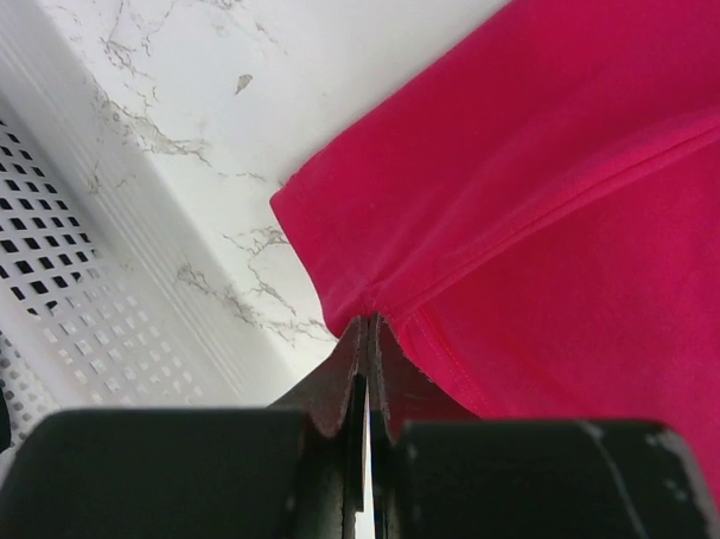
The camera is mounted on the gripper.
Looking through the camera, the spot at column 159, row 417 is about 0.034 metres away.
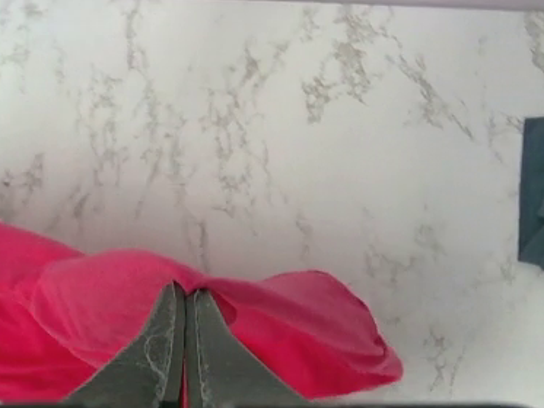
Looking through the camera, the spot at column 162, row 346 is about 0.099 metres away.
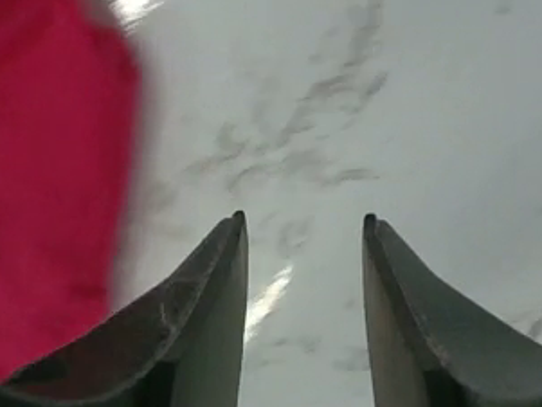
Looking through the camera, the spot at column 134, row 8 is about 0.305 metres away.
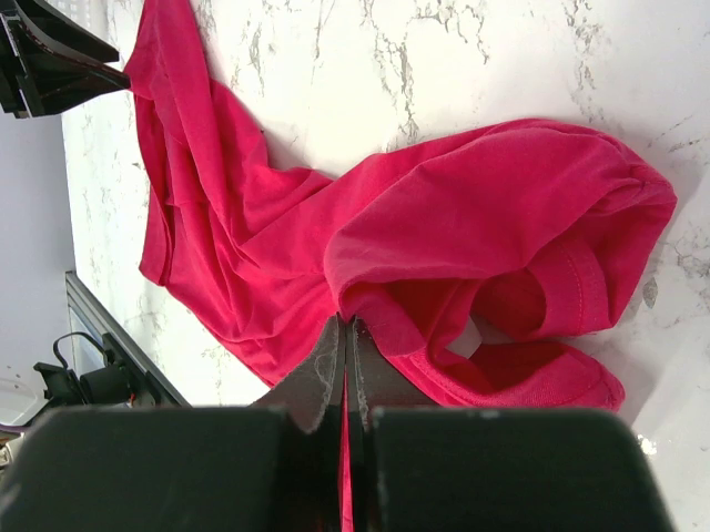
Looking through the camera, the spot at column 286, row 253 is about 0.312 metres away.
